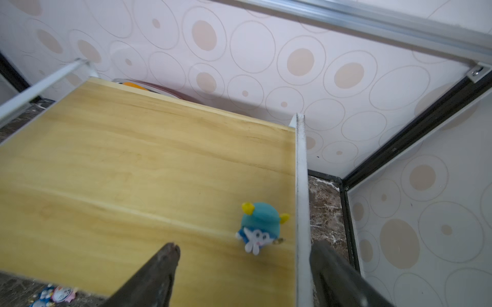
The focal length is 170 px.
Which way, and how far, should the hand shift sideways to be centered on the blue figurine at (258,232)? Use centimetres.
right by 0.8 cm
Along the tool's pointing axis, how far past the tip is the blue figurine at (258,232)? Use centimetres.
about 2.0 cm
